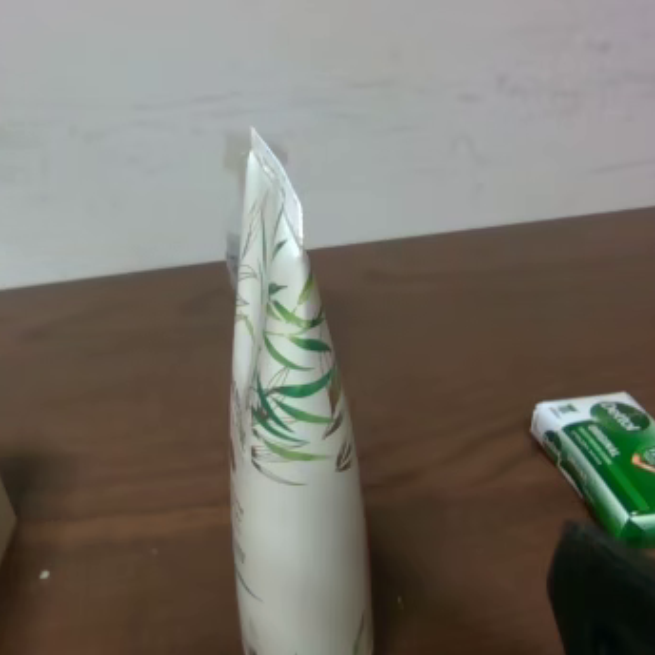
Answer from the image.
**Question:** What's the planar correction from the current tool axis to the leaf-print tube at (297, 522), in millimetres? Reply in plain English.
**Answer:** Go 15 mm to the right and 51 mm down.

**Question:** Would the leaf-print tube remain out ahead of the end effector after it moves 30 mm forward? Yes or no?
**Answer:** yes

